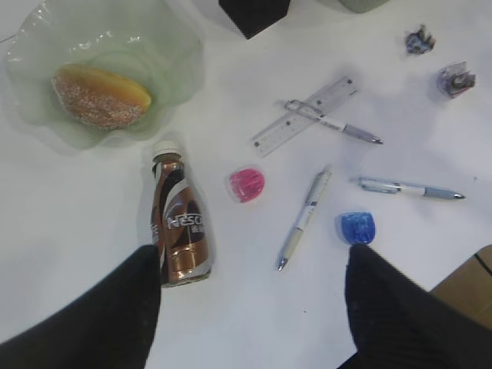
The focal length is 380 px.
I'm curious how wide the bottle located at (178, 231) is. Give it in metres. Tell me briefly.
The physical width of the bottle located at (178, 231) comes out to 0.052 metres.
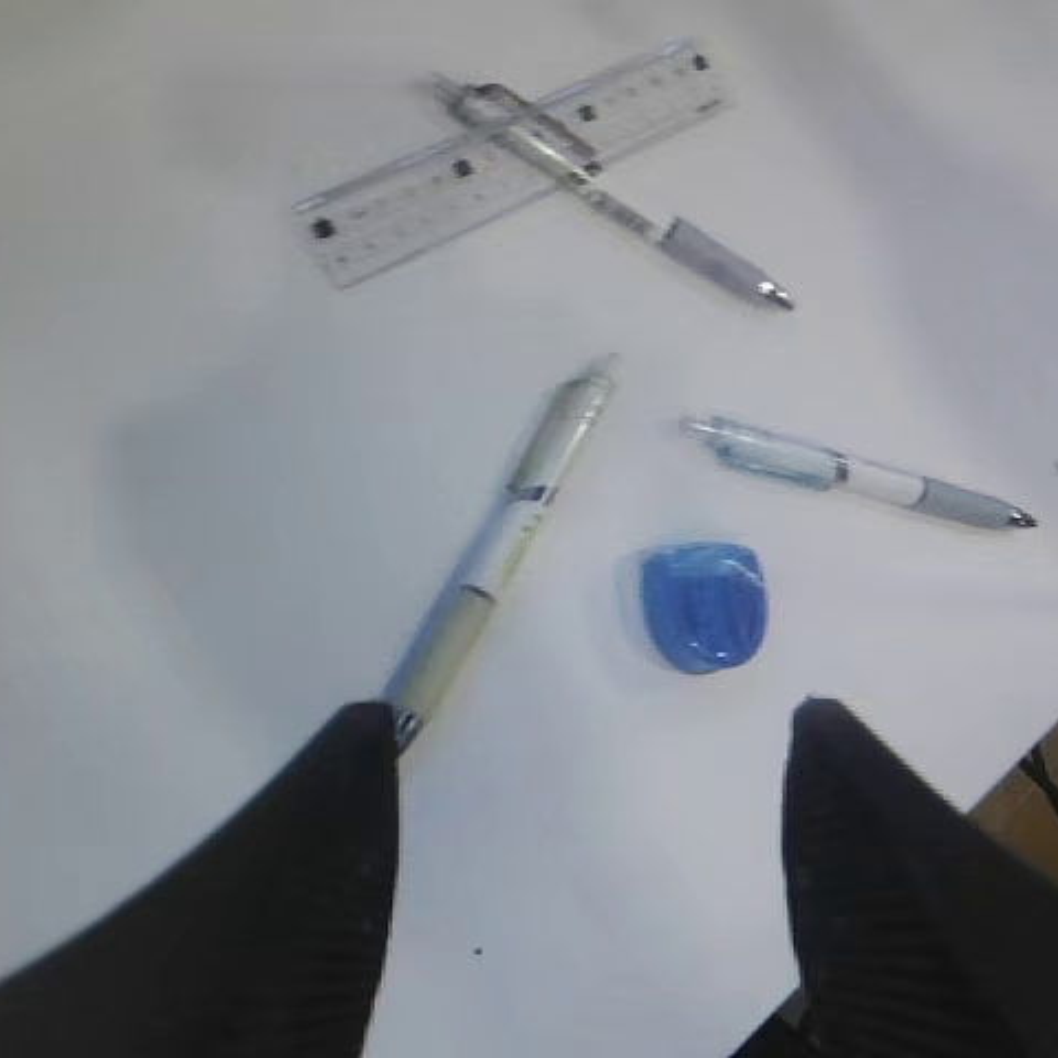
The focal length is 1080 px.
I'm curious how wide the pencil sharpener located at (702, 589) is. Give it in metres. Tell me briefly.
The physical width of the pencil sharpener located at (702, 589) comes out to 0.038 metres.
